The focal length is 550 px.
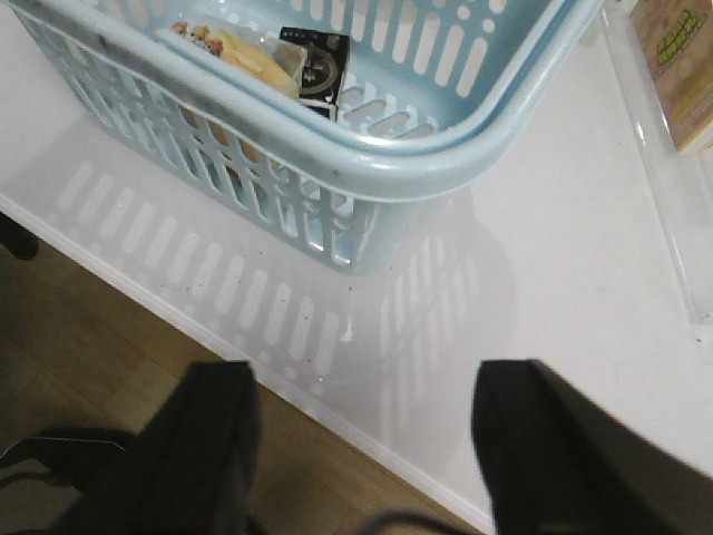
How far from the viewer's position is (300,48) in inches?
16.07

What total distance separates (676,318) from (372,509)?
2.693ft

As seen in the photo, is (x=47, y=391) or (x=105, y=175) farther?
(x=47, y=391)

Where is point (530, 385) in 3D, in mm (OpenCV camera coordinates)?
(34, 25, 107)

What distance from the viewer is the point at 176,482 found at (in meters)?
0.08

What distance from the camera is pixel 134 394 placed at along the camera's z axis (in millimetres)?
1129

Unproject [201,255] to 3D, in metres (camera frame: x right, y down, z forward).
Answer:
(-0.105, 0.001, 0.380)

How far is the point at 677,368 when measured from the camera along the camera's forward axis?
14.60 inches

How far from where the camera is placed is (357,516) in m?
1.05

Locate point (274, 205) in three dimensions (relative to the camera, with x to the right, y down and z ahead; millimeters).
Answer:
(-48, -30, 334)

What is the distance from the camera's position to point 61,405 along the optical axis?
3.637 feet

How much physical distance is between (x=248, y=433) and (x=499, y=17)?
0.33m

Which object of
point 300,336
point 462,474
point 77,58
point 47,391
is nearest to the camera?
point 77,58

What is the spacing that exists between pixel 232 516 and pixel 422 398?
27.7cm

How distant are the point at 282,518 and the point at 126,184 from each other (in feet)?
2.75

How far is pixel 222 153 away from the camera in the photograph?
1.033 feet

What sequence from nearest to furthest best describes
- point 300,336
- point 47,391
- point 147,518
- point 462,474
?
point 147,518
point 462,474
point 300,336
point 47,391

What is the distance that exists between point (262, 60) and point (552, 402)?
0.33 m

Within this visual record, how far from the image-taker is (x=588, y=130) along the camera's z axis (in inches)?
17.76

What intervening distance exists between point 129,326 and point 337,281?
94.2cm

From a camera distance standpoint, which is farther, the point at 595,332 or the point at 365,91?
the point at 365,91

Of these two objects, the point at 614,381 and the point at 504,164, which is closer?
the point at 614,381

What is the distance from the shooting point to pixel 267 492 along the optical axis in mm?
1049
